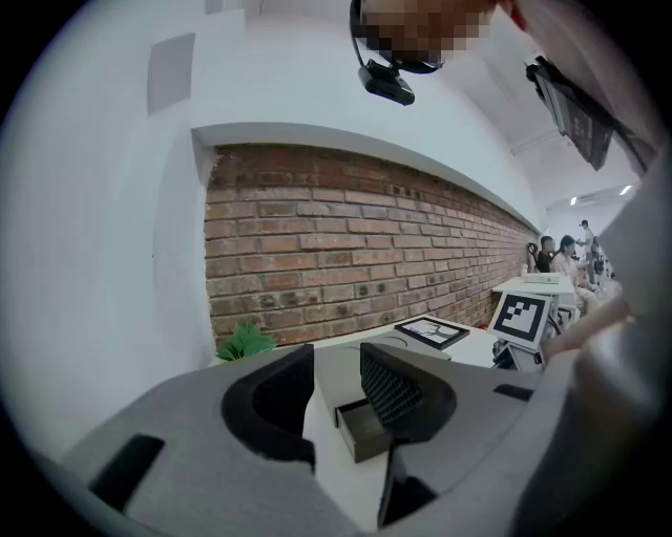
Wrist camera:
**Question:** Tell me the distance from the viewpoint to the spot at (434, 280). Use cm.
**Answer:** 68

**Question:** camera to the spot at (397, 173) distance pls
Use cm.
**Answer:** 64

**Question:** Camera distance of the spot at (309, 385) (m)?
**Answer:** 0.09

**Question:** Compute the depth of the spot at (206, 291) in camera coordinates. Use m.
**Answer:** 0.40

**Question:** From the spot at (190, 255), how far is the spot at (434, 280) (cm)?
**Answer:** 92

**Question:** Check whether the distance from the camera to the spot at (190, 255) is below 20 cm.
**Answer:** No

